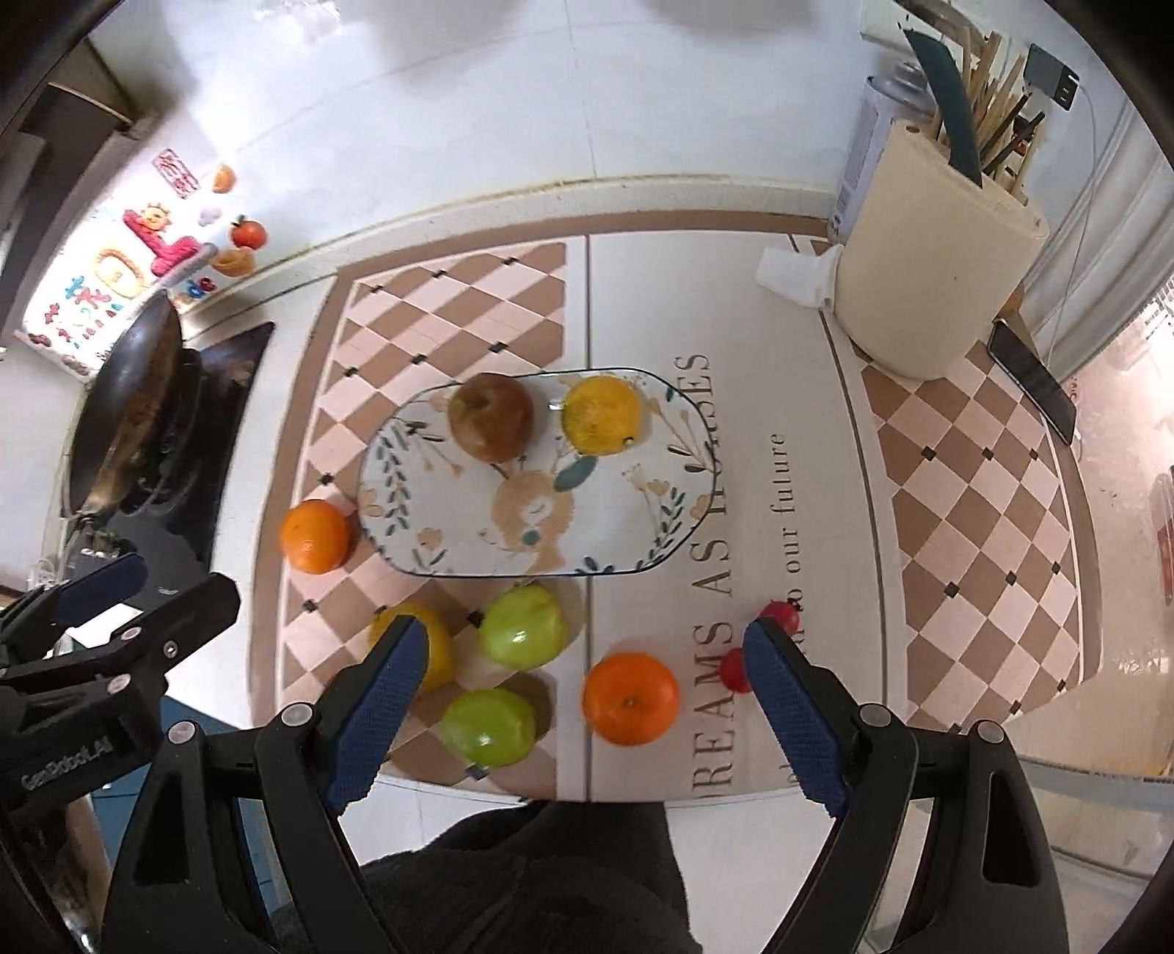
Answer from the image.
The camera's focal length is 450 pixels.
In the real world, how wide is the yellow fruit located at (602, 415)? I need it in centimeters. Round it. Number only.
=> 6
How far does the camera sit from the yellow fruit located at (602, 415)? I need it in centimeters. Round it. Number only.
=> 30
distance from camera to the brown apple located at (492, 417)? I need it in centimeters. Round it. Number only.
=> 31
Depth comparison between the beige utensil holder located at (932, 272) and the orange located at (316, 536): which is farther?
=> orange
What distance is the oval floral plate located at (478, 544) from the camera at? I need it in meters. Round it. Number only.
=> 0.33
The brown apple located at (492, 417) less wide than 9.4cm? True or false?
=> true
